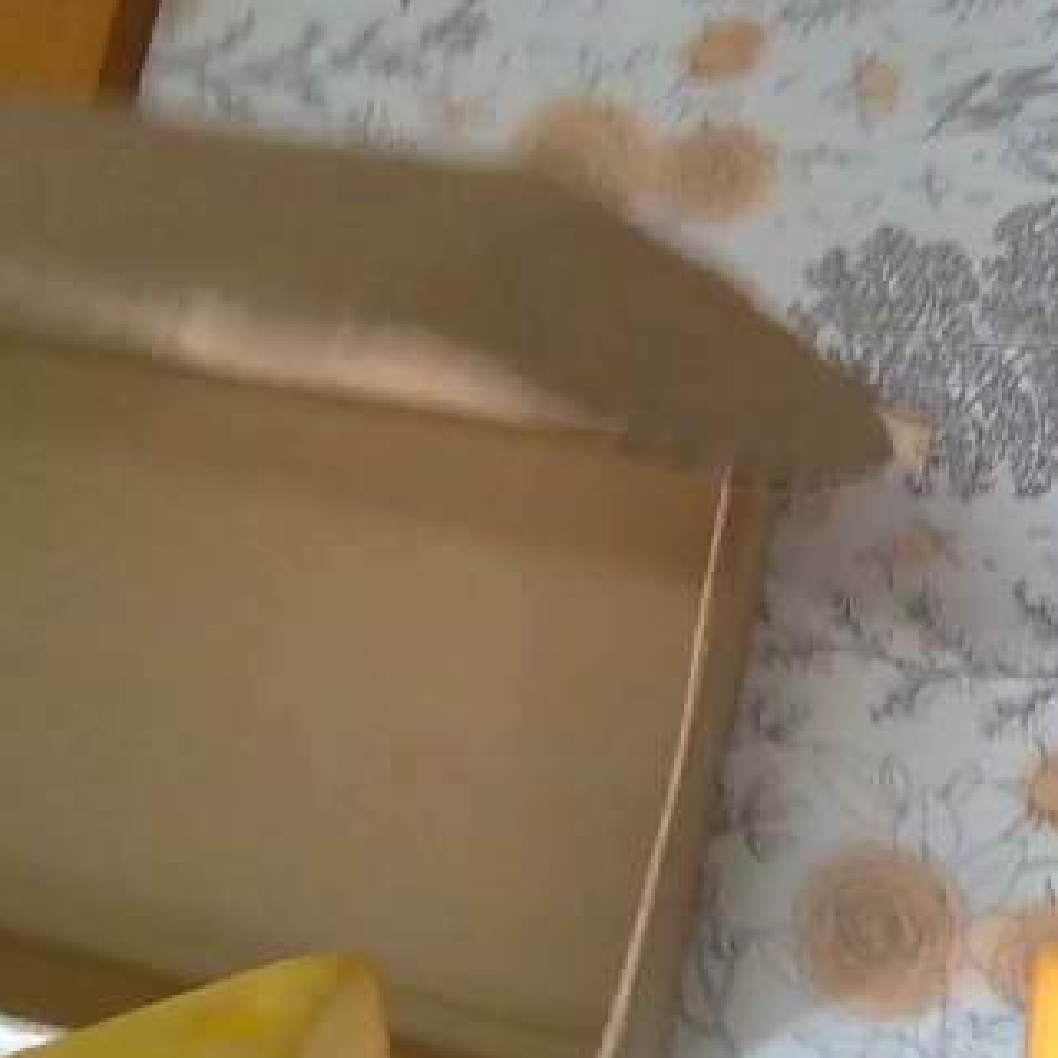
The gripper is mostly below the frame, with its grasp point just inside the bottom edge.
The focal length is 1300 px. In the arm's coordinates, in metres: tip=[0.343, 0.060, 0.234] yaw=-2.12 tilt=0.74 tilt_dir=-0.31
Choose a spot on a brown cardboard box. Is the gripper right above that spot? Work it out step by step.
Brown cardboard box: pixel (97, 659)
Going straight down, the gripper lands at: (898, 919)
Gap right in the picture ≈ -0.211 m
Gap up in the picture ≈ 0.069 m
Picture right, in the arm's axes = (cos(yaw), sin(yaw)) = (cos(-2.12), sin(-2.12)) = (-0.522, -0.853)
Picture up, in the arm's axes = (-sin(yaw), cos(yaw)) = (0.853, -0.522)
Move = gap right × picture right + gap up × picture up = -0.211 × (-0.522, -0.853) + 0.069 × (0.853, -0.522) = (0.169, 0.144) m
Goal = tip + move = (0.343, 0.060) + (0.169, 0.144) = (0.512, 0.204) m
Distance to move = √(0.169² + 0.144²) = 0.222 m
Lined up (within 0.02 m)? 0.222 ≥ 0.02, so no
